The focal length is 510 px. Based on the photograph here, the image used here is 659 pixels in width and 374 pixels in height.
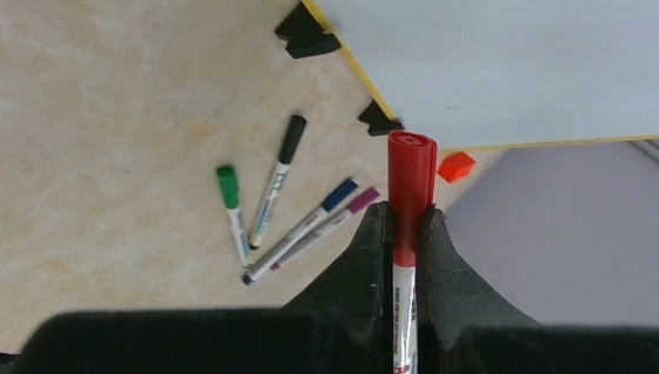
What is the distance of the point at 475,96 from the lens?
37.3cm

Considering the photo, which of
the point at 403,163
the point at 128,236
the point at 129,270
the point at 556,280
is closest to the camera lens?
the point at 403,163

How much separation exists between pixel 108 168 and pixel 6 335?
0.130 metres

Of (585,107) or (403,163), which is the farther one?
(585,107)

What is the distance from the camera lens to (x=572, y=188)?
33.18 inches

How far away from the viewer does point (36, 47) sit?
0.228 m

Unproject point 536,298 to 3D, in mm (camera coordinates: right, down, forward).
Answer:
(340, 183, 802)

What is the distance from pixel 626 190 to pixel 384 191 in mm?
501

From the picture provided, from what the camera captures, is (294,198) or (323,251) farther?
(323,251)

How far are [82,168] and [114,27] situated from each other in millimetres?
84

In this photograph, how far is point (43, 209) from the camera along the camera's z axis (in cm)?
29.2

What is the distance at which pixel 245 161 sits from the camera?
37.7 centimetres

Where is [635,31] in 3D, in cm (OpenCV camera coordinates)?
(17.8, -9.0, 26.6)

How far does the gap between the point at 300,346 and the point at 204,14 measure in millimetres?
259

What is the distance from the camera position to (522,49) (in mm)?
301

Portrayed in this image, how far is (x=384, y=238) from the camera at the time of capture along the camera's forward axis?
115 mm

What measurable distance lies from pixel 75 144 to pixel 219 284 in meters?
0.234

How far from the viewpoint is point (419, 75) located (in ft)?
1.140

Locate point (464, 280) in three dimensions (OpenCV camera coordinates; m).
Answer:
(0.025, 0.017, 0.092)

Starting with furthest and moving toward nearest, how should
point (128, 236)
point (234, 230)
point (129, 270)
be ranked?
point (234, 230), point (129, 270), point (128, 236)

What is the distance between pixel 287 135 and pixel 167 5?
0.148m

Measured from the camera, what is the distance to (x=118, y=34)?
246 mm

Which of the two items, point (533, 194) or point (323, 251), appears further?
point (533, 194)
